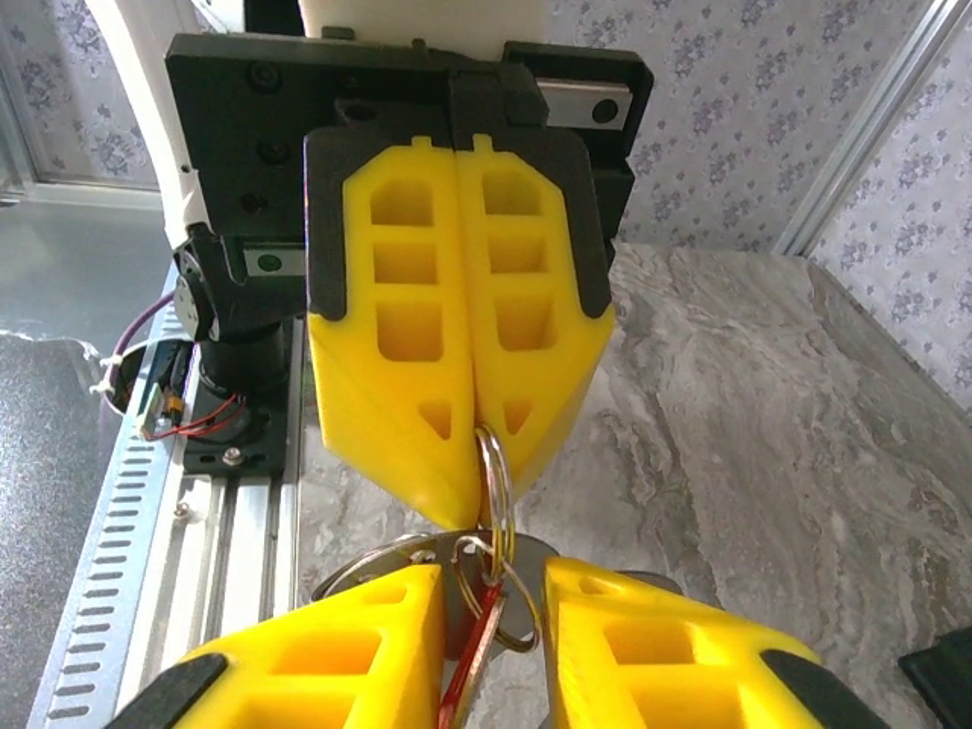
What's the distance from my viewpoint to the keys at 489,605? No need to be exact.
9 cm, roughly.
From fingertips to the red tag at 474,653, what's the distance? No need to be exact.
approx 1 cm
